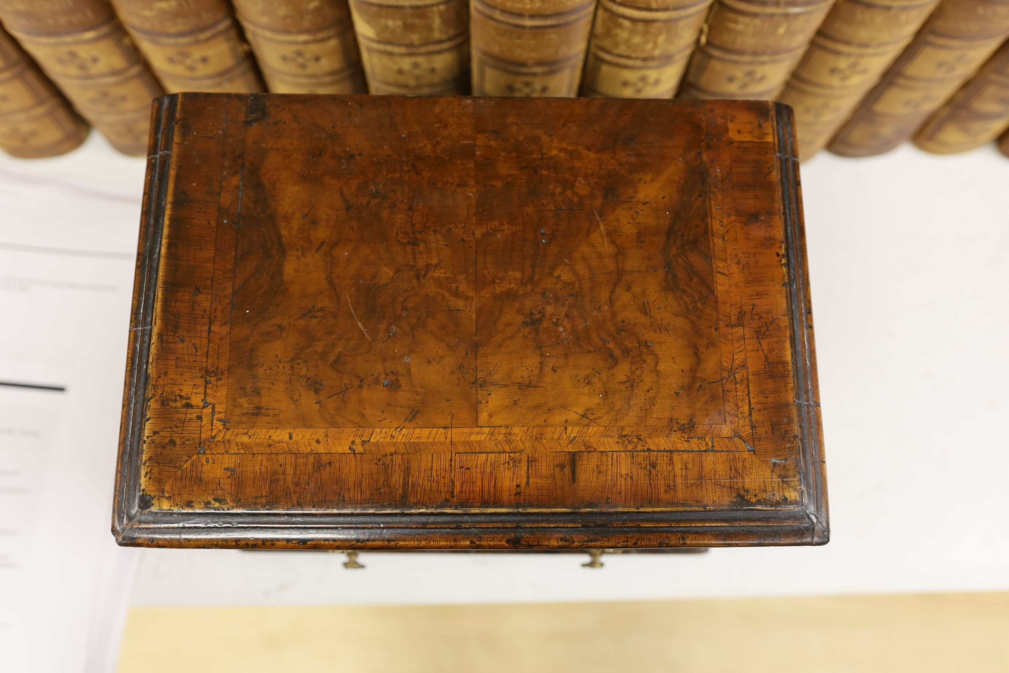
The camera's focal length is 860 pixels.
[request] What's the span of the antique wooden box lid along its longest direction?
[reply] around 0.295 meters
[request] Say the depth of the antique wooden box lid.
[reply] around 0.377 meters
